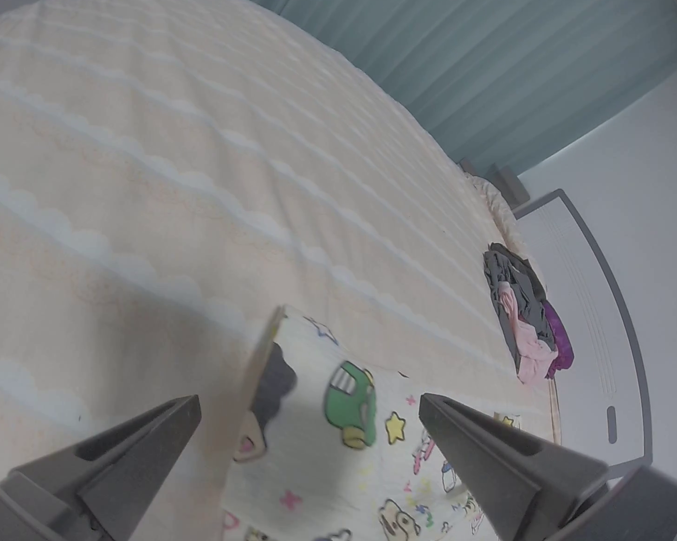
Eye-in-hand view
| depth reading for the spot at pixel 154,368 | 89 mm |
| the spot at pixel 395,92 compared to the spot at pixel 479,385, nearer | The spot at pixel 479,385 |
| straight-line distance the spot at pixel 154,368 to the spot at pixel 305,199 | 182 mm |
| far object the spot at pixel 485,139 vs the spot at pixel 327,187 | The spot at pixel 485,139 |
| camera range to the spot at pixel 305,199 | 219 mm |
| depth reading for the spot at pixel 361,289 | 216 mm |
| distance the spot at pixel 479,385 to the spot at pixel 485,139 | 1588 mm |
